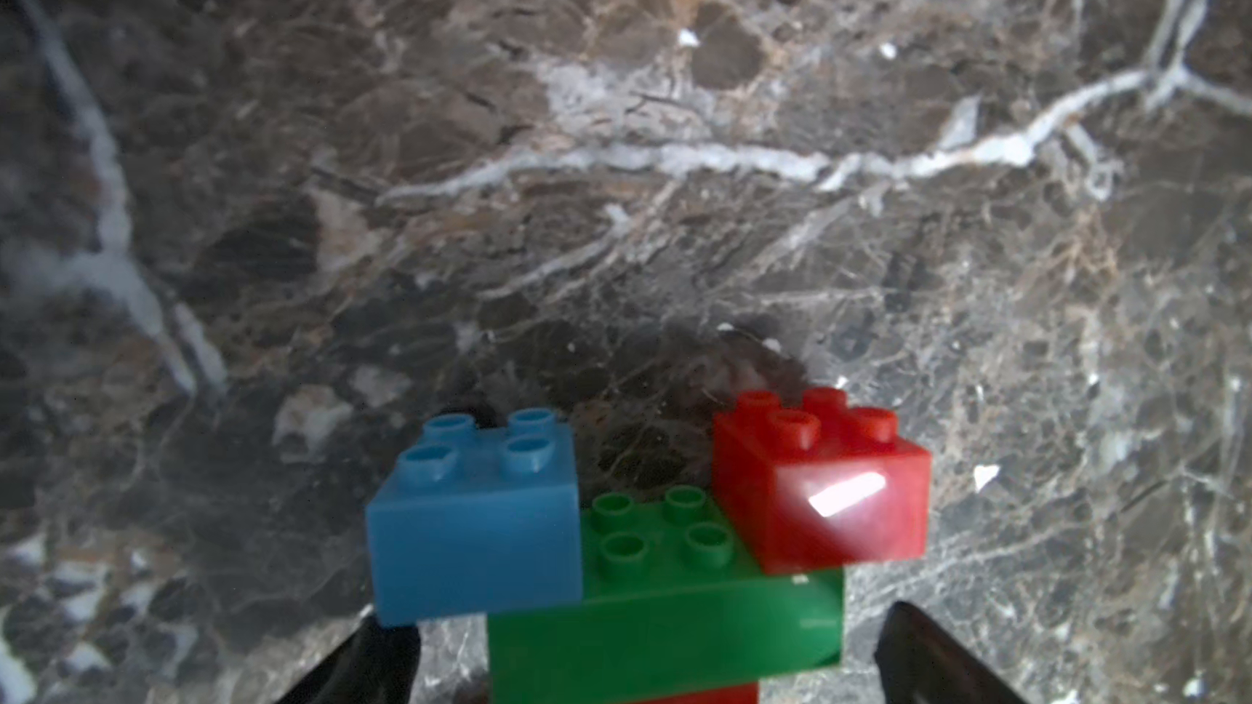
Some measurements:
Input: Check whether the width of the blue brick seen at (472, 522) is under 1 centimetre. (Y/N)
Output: N.
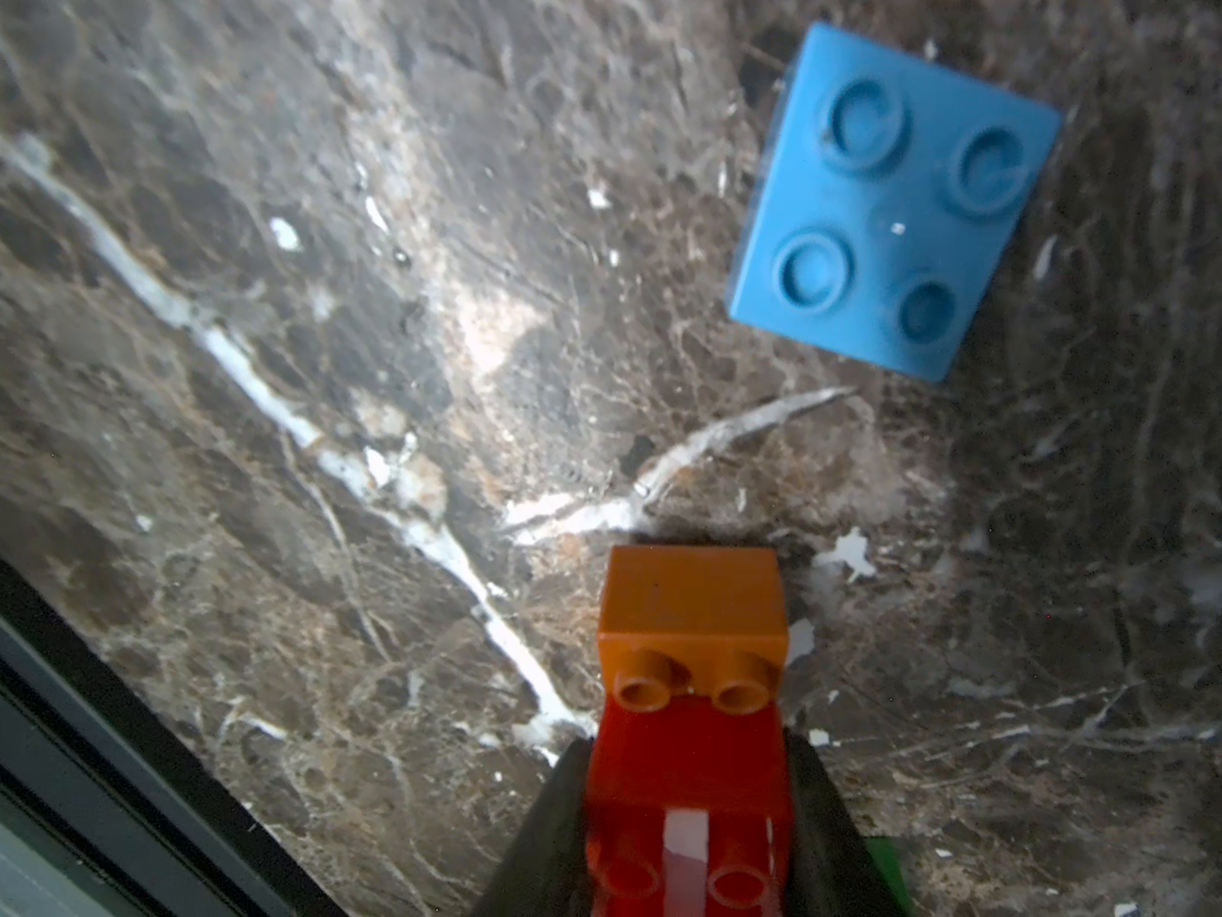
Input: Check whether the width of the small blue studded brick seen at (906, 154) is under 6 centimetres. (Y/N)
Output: Y.
